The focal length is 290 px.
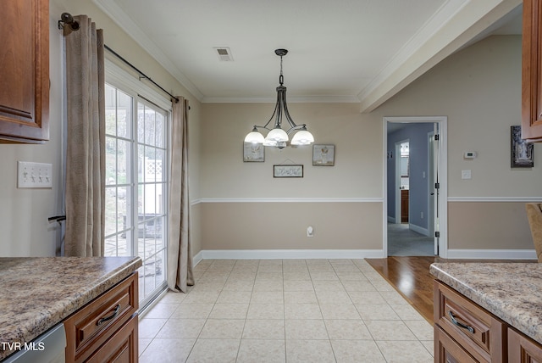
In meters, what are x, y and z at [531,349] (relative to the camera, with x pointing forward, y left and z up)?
(0.73, -0.65, -0.42)

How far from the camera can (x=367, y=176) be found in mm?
4492

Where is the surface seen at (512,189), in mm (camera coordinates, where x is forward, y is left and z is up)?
(4277, -3574, -119)

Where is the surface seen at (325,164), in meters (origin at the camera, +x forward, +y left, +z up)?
(4.48, -0.84, 0.27)

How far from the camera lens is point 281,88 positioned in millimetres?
2900

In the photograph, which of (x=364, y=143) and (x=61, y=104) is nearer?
(x=61, y=104)

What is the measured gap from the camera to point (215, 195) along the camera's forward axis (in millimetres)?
4539

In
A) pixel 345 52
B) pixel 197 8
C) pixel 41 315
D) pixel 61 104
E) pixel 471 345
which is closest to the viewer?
pixel 41 315

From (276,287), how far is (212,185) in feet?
6.34

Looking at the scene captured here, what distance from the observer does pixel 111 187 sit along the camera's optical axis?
2184 millimetres

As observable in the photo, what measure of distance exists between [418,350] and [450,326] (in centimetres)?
130

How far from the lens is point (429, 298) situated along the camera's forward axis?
9.84ft

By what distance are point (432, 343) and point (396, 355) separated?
0.36 meters

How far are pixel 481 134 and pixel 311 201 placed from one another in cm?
271

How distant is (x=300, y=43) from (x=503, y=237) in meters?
4.11

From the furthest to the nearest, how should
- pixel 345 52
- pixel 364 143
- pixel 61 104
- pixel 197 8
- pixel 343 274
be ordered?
pixel 364 143, pixel 343 274, pixel 345 52, pixel 197 8, pixel 61 104

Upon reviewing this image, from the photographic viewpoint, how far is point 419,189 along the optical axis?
6586 mm

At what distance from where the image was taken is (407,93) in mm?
4363

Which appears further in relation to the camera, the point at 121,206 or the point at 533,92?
the point at 121,206

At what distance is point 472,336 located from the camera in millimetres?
954

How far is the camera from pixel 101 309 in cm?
99

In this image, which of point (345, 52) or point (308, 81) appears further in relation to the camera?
point (308, 81)

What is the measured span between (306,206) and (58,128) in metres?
3.48
